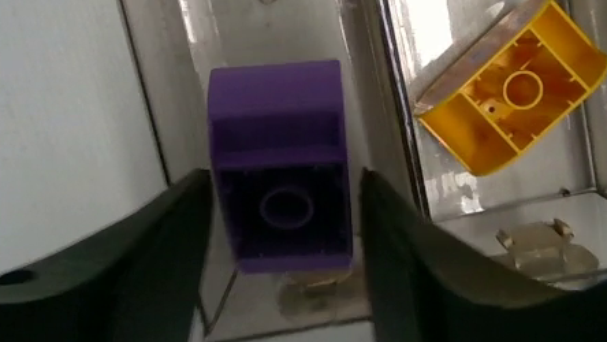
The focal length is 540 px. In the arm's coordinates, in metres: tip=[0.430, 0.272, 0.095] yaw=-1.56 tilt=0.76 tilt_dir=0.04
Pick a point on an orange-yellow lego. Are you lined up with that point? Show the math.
Orange-yellow lego: at (533, 66)
Spot straight below the gripper: (285, 182)
Gap right in the image: about 0.081 m
Gap up in the image: about 0.033 m
Image right, in the arm's axes = (cos(yaw), sin(yaw)) = (cos(-1.56), sin(-1.56)) = (0.011, -1.000)
Image up, in the arm's axes = (-sin(yaw), cos(yaw)) = (1.000, 0.011)
Move = gap right * image right + gap up * image up = 0.081 * (0.011, -1.000) + 0.033 * (1.000, 0.011) = (0.034, -0.081) m
Goal = tip + move = (0.430, 0.272) + (0.034, -0.081) = (0.464, 0.191) m
Distance to move = sqrt(0.034^2 + (-0.081)^2) = 0.088 m
Lined up (within 0.02 m)? 0.088 >= 0.02, so no
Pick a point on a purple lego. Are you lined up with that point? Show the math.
Purple lego: at (275, 115)
Spot straight below the gripper: (285, 182)
Gap right in the image: about -0.003 m
Gap up in the image: about 0.020 m
Image right, in the arm's axes = (cos(yaw), sin(yaw)) = (cos(-1.56), sin(-1.56)) = (0.011, -1.000)
Image up, in the arm's axes = (-sin(yaw), cos(yaw)) = (1.000, 0.011)
Move = gap right * image right + gap up * image up = -0.003 * (0.011, -1.000) + 0.020 * (1.000, 0.011) = (0.020, 0.003) m
Goal = tip + move = (0.430, 0.272) + (0.020, 0.003) = (0.450, 0.275) m
Distance to move = sqrt(0.020^2 + 0.003^2) = 0.02022 m
Lined up (within 0.02 m)? 0.02022 >= 0.02, so no
